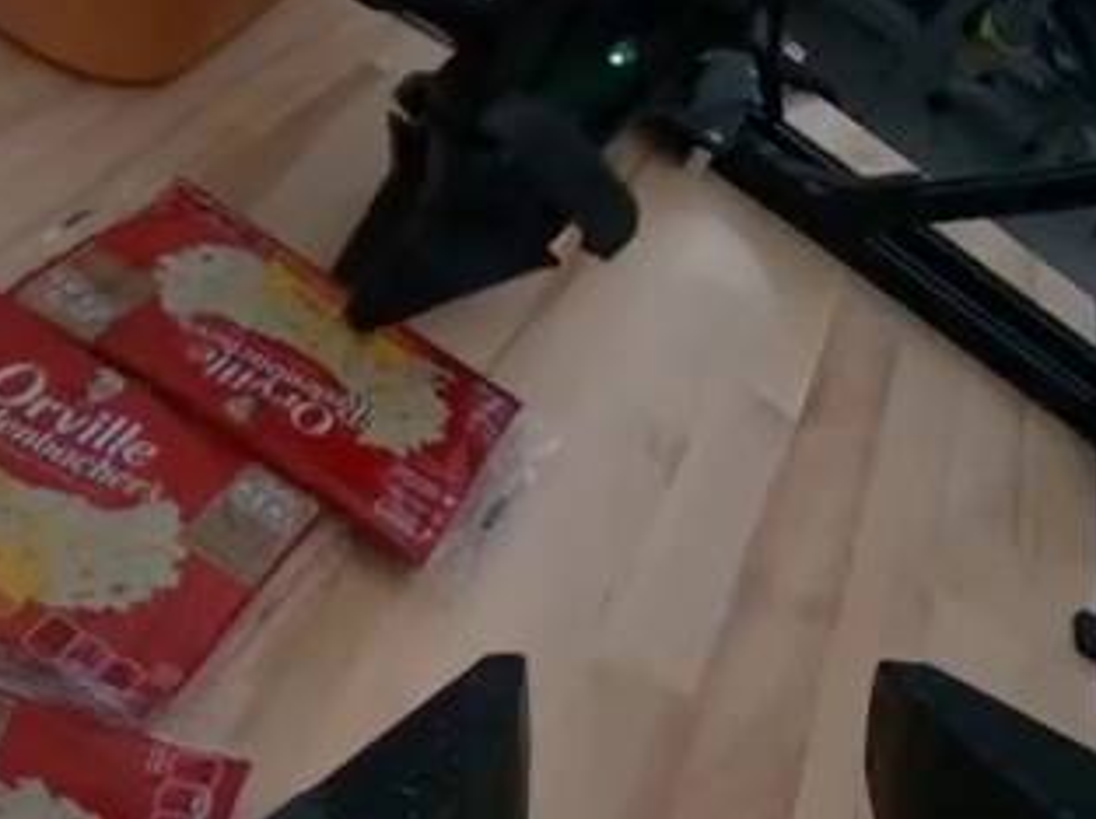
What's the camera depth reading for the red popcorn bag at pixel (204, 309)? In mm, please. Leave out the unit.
403
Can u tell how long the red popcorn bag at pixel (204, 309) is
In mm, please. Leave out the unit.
170
